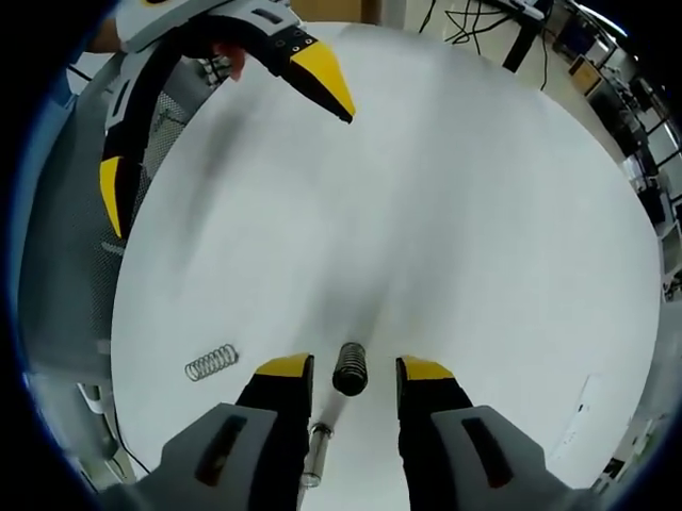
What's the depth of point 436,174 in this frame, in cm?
16.2 cm
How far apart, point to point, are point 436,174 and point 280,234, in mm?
129 mm
